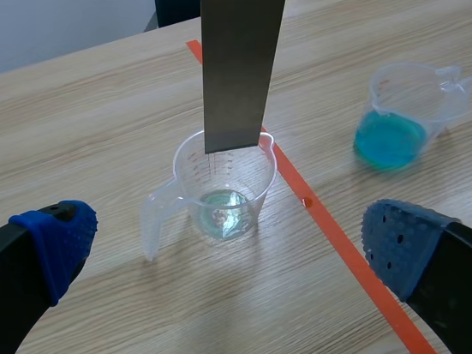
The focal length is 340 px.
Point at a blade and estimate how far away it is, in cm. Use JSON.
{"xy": [241, 17], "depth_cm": 14.4}
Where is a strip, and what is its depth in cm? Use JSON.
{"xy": [404, 328], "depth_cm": 30.2}
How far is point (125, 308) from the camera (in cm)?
32.5
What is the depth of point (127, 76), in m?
0.51
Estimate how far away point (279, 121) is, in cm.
44.9
